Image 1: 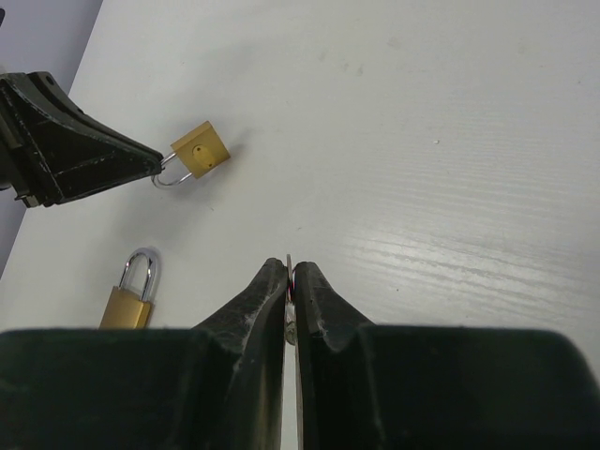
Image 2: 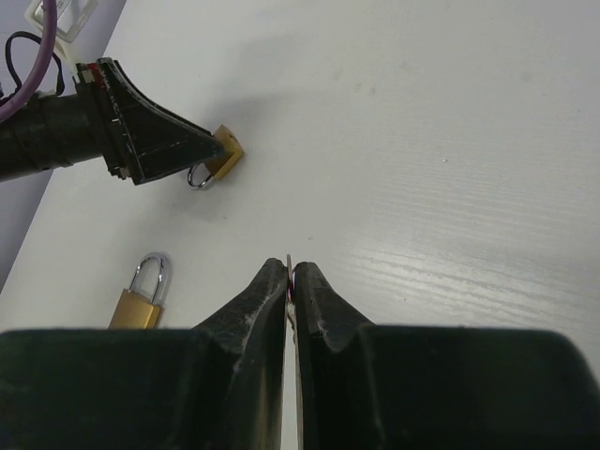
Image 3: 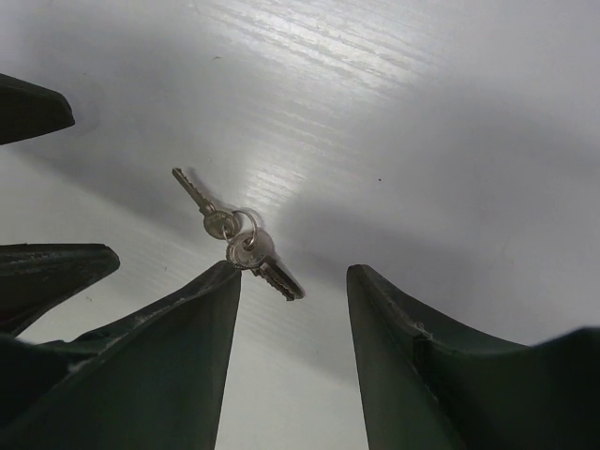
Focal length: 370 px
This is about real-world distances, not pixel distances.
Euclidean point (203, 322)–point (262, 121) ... 10.4 cm
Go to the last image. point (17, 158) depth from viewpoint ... 20.7 cm
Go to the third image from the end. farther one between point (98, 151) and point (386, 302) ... Point (98, 151)
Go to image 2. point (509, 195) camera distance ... 22.4 cm
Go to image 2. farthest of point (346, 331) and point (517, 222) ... Point (517, 222)
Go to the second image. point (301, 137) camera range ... 33.8 cm
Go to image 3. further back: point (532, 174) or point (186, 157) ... Point (186, 157)
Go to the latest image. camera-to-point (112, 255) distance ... 13.1 cm
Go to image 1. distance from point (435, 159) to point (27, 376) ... 24.1 cm
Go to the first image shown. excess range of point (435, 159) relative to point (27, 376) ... 20.6 cm
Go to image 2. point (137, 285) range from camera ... 41.2 cm
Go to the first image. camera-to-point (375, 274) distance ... 24.0 cm
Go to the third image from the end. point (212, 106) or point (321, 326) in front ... Point (321, 326)
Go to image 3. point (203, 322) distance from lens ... 9.1 cm
